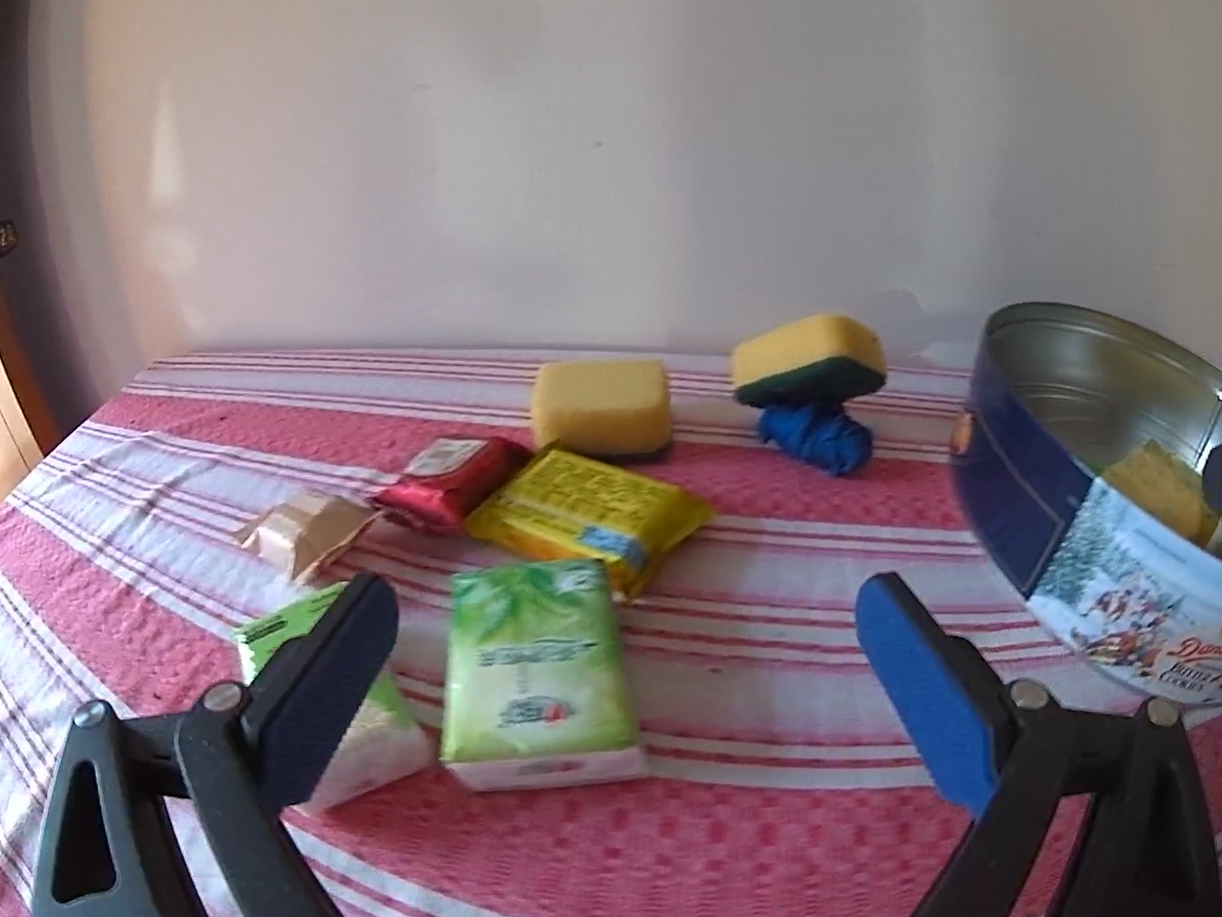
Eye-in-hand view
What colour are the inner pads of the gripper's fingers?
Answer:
Blue.
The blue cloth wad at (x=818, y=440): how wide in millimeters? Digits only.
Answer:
29
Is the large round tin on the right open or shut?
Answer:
The tin is open, with no lid on top.
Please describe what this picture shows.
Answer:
The picture shows a gripper facing a table covered with a striped cloth, on which there are several small packets, sponges, a crumpled blue item and a cookie tin, with a pale wall behind.
